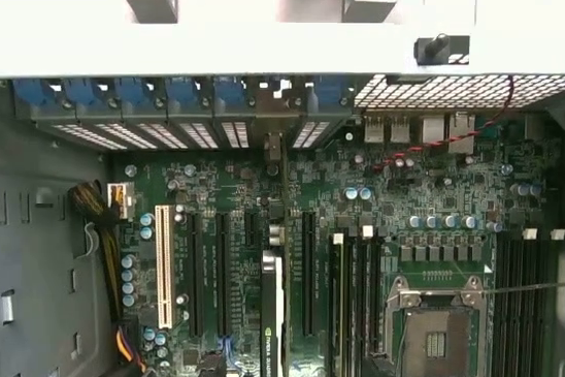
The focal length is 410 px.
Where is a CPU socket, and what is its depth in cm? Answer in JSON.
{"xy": [436, 339], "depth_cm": 30.1}
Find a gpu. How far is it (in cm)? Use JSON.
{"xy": [271, 330], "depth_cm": 22.6}
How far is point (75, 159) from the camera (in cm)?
24.0
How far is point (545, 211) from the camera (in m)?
0.296
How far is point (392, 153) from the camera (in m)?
0.289
